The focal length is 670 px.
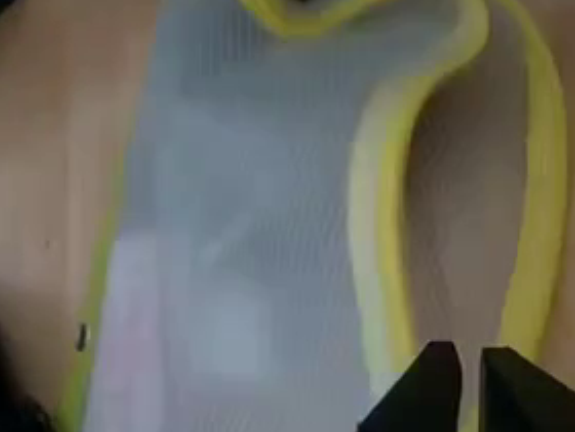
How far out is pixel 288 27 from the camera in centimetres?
27.8

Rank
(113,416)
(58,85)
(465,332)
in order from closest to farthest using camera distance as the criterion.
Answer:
(465,332) < (113,416) < (58,85)

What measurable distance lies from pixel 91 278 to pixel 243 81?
135 millimetres

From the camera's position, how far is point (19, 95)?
0.47 meters

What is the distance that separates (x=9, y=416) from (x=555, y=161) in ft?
0.95

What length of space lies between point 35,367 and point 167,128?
0.482 ft

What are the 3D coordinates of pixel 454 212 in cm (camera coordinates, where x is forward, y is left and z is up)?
(25.7, -6.6, 0.1)

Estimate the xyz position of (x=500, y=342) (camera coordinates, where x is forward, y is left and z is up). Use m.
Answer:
(0.224, -0.074, -0.044)

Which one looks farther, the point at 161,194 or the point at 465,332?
the point at 161,194

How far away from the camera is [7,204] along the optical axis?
44.6 centimetres

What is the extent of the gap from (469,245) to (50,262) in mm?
254

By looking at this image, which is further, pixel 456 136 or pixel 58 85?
pixel 58 85

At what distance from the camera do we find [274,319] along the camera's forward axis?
29.5cm

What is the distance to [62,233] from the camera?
40.3 cm

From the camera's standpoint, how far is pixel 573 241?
227 mm

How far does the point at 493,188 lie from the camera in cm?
24.9

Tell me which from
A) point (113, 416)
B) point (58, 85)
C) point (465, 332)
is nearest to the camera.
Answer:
point (465, 332)

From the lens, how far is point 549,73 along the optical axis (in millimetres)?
241

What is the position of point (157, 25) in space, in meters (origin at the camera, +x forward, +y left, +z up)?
(0.402, 0.072, 0.108)

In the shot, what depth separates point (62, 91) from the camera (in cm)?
44.5

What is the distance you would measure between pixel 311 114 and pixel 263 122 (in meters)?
0.03

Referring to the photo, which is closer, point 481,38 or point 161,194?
point 481,38

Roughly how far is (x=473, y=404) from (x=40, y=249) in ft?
1.19
